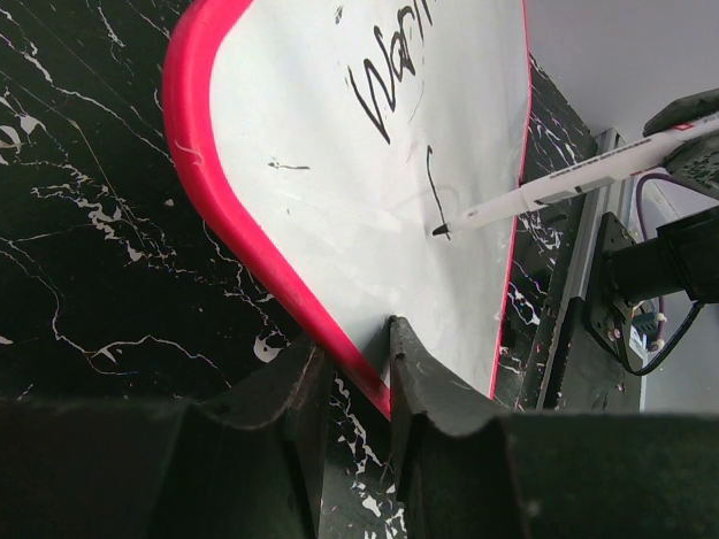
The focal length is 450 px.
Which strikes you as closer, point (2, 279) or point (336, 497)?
point (2, 279)

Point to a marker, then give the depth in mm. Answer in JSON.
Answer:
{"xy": [568, 186], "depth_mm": 148}

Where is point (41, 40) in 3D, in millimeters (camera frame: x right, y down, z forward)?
(-169, -122, 238)

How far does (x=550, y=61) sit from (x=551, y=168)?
0.240 m

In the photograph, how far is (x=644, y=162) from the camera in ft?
0.449

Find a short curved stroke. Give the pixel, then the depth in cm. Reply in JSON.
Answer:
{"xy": [430, 181], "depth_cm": 17.7}

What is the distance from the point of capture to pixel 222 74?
7.6 centimetres

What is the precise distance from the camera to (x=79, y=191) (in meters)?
0.225

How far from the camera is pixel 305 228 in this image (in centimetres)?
10.0

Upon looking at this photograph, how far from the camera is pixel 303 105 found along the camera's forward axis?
99mm

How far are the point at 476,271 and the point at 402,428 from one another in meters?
0.192

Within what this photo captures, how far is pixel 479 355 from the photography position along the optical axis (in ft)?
0.895

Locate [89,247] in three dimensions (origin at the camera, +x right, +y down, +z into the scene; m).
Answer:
(-0.133, -0.011, 0.219)

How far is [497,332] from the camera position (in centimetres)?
32.4

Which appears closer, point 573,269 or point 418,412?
point 418,412

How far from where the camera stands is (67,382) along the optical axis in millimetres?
197

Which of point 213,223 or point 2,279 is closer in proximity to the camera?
point 213,223

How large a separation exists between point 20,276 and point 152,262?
0.056 m
